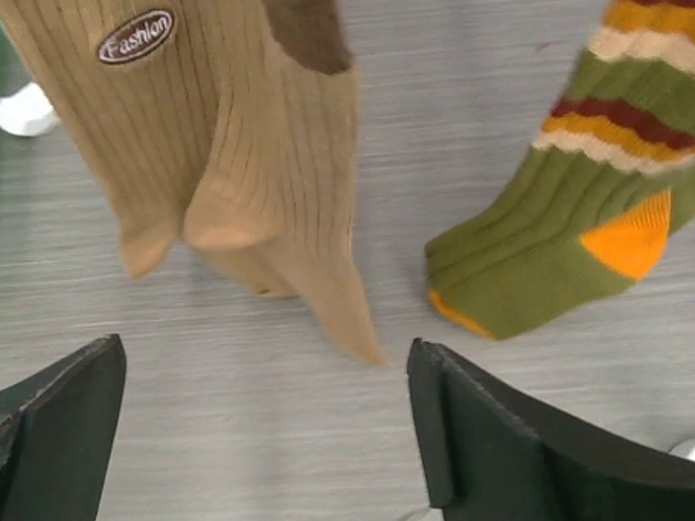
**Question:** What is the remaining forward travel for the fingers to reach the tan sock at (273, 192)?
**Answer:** 10.0 cm

